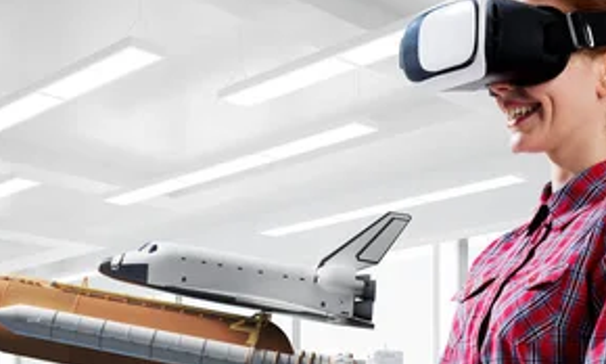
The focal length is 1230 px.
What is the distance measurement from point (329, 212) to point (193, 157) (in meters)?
1.48

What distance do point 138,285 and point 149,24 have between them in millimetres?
7488

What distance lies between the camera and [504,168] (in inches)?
425

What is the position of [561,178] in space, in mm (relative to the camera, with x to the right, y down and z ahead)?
(246, -3, 1164)

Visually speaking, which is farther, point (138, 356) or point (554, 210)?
point (554, 210)

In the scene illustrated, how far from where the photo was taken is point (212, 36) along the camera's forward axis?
856 cm

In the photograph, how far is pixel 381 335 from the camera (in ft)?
42.6

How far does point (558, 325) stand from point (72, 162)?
11.3 meters

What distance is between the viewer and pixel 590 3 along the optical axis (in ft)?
3.40

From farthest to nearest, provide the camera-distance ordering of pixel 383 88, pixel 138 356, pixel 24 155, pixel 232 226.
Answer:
pixel 232 226
pixel 24 155
pixel 383 88
pixel 138 356

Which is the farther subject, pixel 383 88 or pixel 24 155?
pixel 24 155

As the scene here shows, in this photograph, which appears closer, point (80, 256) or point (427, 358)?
point (427, 358)

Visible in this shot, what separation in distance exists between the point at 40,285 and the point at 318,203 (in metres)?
12.0

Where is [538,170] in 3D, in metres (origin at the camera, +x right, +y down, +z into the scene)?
(2.04, -0.10, 10.64)

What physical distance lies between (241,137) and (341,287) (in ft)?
34.2

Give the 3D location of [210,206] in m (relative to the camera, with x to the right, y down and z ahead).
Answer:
(-1.03, 0.27, 13.67)

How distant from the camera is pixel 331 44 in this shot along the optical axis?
7745 mm

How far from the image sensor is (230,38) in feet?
28.2

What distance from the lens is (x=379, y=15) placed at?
7.76 meters

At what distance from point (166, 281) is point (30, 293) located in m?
0.09

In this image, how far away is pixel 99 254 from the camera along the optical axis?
1522 centimetres

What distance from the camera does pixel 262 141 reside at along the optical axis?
1130 cm

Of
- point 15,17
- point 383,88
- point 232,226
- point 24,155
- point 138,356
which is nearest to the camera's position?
point 138,356
